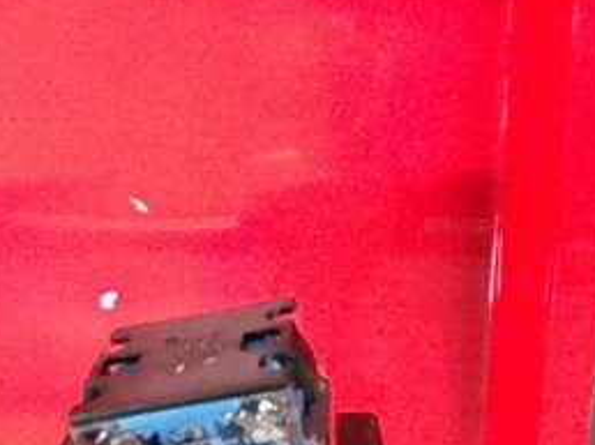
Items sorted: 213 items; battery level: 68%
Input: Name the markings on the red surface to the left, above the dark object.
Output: Small white spots
Input: how far the spot at 118,17 from the spot at 95,270
A rough figure will do.
Output: 8 centimeters
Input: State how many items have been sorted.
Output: 213 items have been sorted.
Input: What's the distance between the spot at 351,252 and the spot at 552,84? A rough figure will do.
Output: 8 centimeters
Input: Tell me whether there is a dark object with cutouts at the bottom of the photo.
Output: Yes, a dark object with cutouts is at the bottom of the photo.
Input: Can you measure the spot at 40,210 to the spot at 317,127? A rough figure will do.
Output: 8 centimeters
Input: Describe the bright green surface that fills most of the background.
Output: The surface filling most of the background is red, not green.
Input: How far from the spot at 473,102 is the spot at 197,148? A rough figure will do.
Output: 8 centimeters
